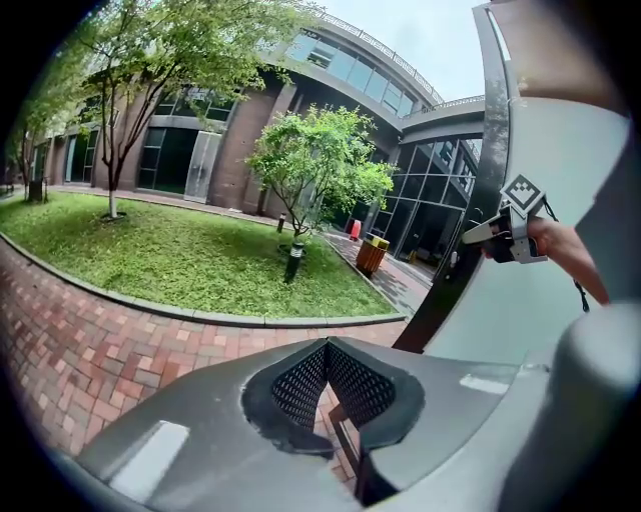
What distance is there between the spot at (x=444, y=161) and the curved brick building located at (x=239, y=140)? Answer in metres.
7.1
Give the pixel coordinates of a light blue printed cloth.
not in frame
